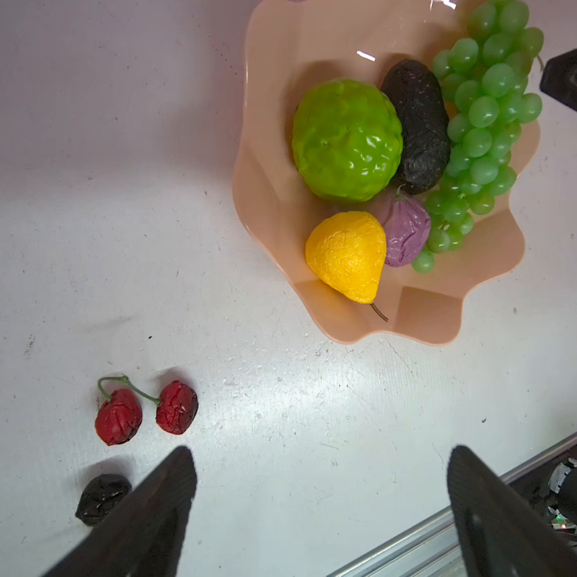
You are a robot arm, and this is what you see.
> Tearing strips off a print of this image starting at its top, which of the yellow fruit at <348, 255> or the bumpy lime-green ball is torn away first?
the bumpy lime-green ball
> To move the dark avocado away from the middle of the image, do I slide it right or left?
right
> Is the claim 'the dark avocado is not on the right side of the photo' correct?
no
